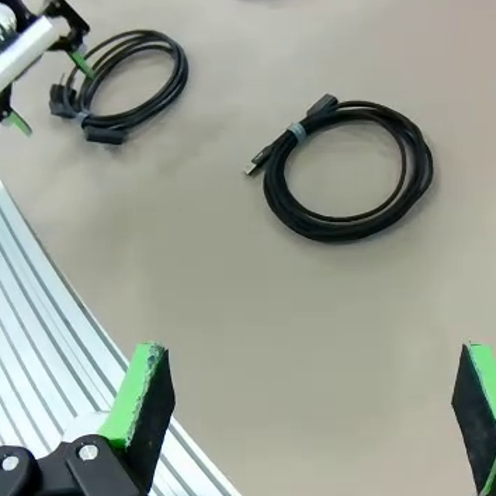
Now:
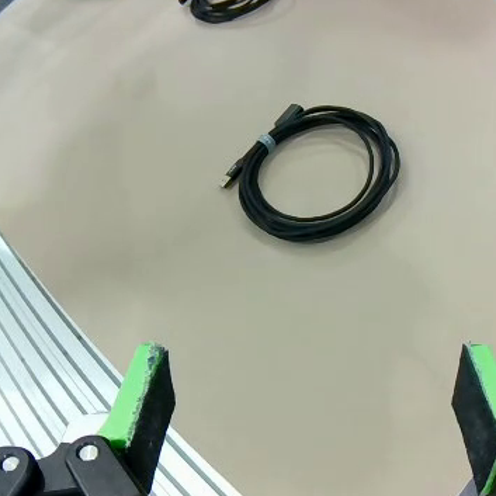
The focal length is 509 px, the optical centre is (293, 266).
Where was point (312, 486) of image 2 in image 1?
[315, 493]
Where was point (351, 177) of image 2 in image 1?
[382, 179]
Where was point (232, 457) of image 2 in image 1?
[236, 456]
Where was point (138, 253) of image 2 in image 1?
[154, 233]
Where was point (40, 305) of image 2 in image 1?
[44, 269]
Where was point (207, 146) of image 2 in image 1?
[234, 128]
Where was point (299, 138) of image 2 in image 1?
[331, 131]
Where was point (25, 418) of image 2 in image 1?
[21, 386]
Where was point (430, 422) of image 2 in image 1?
[438, 441]
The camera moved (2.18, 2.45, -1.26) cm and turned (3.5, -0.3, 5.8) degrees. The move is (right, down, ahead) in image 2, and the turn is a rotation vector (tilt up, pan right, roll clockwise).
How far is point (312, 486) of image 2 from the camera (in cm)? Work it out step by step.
Match in image 1: (315, 493)
Lens distortion: too large to triangulate
Estimated depth ≈ 35.8 cm
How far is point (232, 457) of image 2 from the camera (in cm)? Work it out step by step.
Match in image 1: (236, 456)
Lens distortion: too large to triangulate
Estimated depth ≈ 38.2 cm
